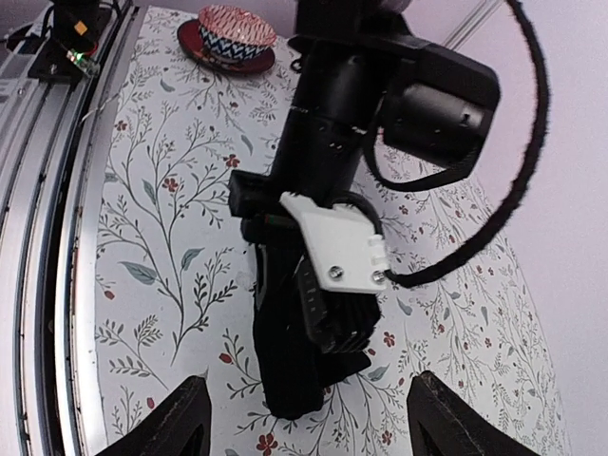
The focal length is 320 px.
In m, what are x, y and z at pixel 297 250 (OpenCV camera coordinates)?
(-0.005, 0.016, 0.207)

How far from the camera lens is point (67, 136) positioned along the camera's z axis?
25.6 cm

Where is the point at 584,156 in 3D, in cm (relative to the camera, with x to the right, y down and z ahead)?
(53.2, -13.2, 44.7)

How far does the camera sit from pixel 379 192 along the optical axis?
439 millimetres

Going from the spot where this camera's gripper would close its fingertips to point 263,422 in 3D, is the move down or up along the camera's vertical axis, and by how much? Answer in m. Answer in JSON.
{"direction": "down", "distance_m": 0.103}

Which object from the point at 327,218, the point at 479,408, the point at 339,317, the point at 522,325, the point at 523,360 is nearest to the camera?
the point at 339,317

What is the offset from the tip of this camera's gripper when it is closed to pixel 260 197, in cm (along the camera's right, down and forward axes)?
(-2.9, -7.0, 10.2)

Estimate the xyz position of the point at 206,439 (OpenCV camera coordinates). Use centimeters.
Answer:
(-3.0, 6.5, 8.1)

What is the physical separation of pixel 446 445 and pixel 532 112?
71.8cm

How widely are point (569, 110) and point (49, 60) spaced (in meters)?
0.850

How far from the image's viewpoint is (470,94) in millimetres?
152

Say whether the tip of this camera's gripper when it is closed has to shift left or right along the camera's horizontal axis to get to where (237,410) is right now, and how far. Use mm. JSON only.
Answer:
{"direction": "left", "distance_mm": 54}

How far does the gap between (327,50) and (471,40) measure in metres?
0.719

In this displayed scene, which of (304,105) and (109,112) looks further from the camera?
(109,112)

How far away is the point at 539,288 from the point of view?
527 millimetres

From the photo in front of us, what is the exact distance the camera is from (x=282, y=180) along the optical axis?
20.8 cm

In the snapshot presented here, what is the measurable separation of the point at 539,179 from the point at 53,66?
0.816 meters

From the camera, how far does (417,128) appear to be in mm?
169

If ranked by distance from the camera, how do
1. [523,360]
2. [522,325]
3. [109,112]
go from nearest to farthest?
[109,112] < [523,360] < [522,325]

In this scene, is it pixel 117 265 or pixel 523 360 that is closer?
pixel 117 265

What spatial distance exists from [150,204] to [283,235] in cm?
14.8

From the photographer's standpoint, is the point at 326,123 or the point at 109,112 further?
the point at 109,112

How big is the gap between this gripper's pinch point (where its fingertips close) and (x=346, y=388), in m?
0.205

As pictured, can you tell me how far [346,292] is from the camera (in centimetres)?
15.2

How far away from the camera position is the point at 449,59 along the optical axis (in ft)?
0.486

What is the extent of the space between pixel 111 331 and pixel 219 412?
0.102m

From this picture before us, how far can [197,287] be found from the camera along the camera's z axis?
10.02 inches
